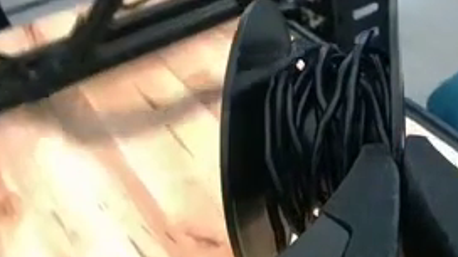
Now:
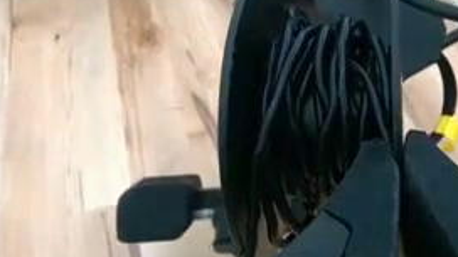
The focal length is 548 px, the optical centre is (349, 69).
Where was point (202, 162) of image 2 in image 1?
out of view
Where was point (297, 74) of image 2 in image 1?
moved
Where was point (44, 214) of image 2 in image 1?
out of view
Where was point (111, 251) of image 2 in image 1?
out of view
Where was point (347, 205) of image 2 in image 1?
on the gripper
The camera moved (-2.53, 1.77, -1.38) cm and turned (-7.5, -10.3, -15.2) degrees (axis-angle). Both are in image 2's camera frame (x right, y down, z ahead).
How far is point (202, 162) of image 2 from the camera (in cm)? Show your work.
Match in image 1: out of view, so can't triangulate
Estimated depth ≈ 42.4 cm
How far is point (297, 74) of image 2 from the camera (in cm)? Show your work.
Match in image 1: it moved, so can't triangulate
Estimated depth ≈ 13.1 cm
